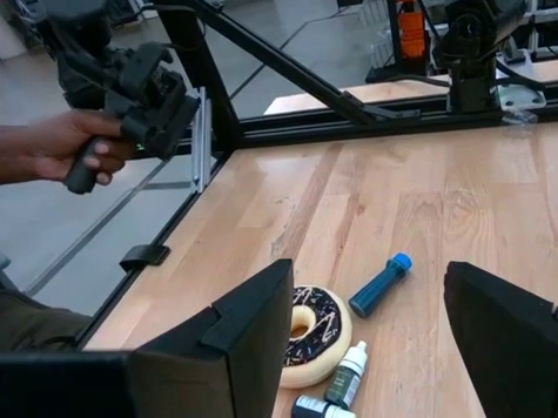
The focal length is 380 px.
the chocolate-iced donut near (317, 348) lateral offset from jaws	left: 2 cm
the blue marker near (364, 302) forward distance from tips along the approach axis	16 cm
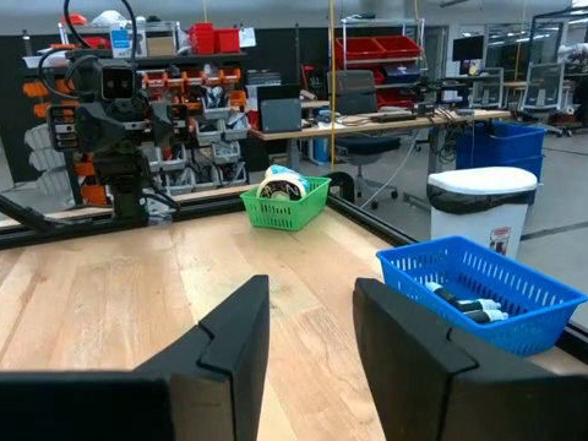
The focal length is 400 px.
the blue basket near (453, 262) lateral offset from jaws	right: 20 cm
the blue basket near (453, 262) forward distance from tips along the approach axis	31 cm
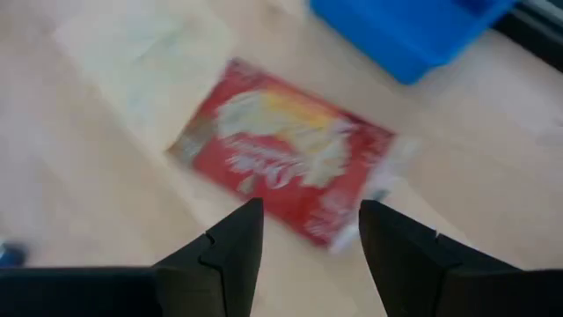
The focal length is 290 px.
the red popcorn packet near (278, 145) forward distance from tips along the approach axis	11 cm
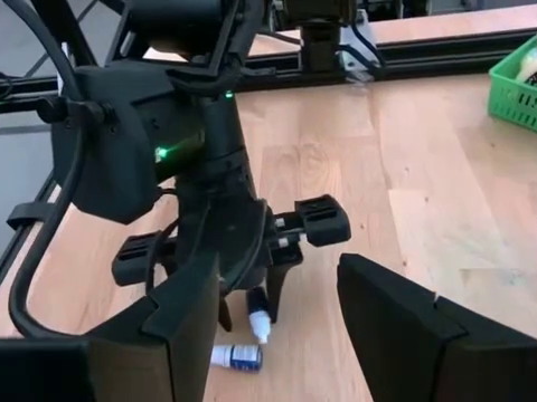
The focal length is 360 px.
the small bottle near (232, 356) forward distance from tips along the approach axis	13 cm
